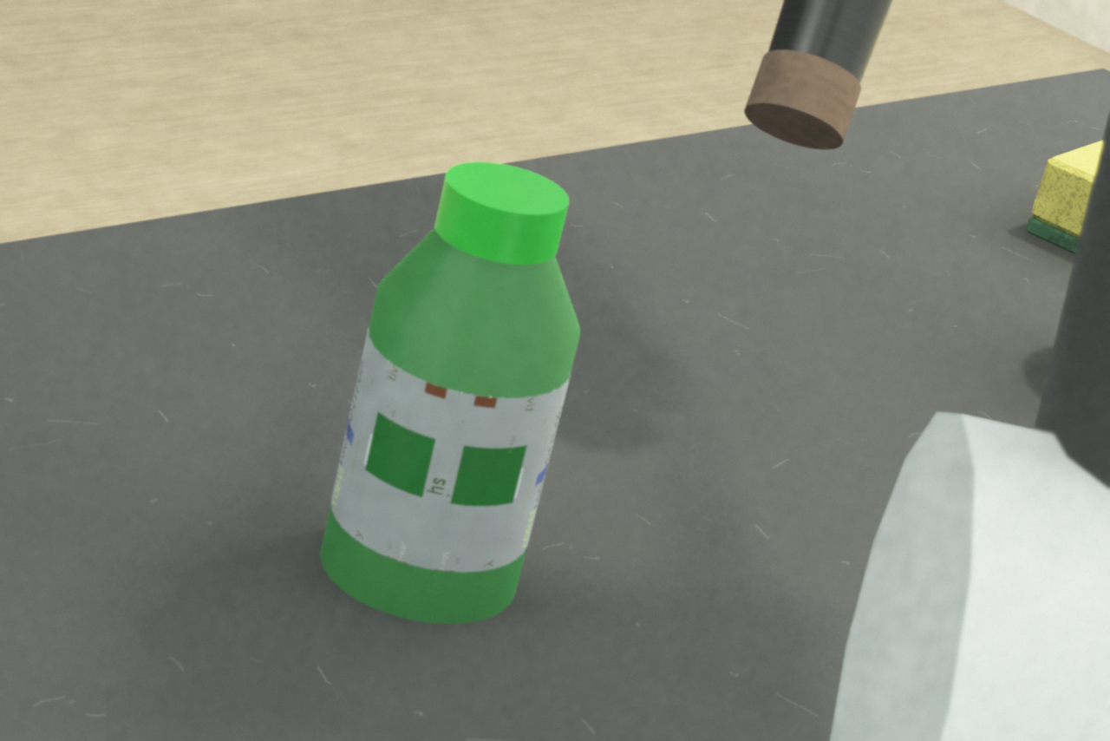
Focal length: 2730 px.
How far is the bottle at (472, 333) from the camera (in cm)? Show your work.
Physical size ≈ 11.4 cm
Endpoints: (405, 618), (513, 166)
Size in pixels = √((513 - 405)² + (618 - 166)²) = 465 px
Distance = focal length · physical size / size in pixels = 2730 · 11.4 / 465 = 66.9 cm
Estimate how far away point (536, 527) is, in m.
0.730
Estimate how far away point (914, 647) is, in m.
0.389
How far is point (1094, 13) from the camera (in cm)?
394.3
